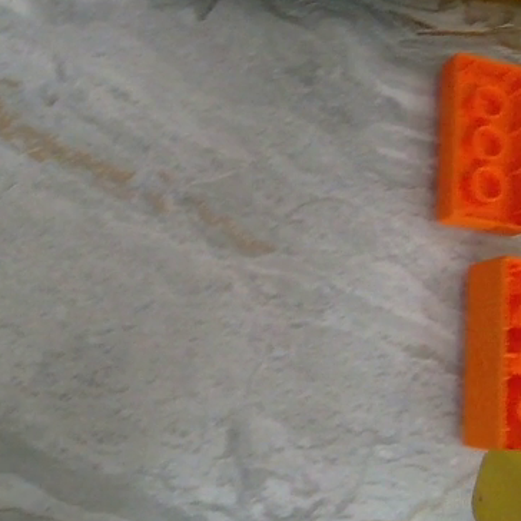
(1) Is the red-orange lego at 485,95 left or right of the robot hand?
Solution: Right
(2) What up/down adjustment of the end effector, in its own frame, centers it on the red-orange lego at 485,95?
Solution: Up 4.1 centimetres
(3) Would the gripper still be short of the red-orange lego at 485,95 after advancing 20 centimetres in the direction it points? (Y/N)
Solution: N
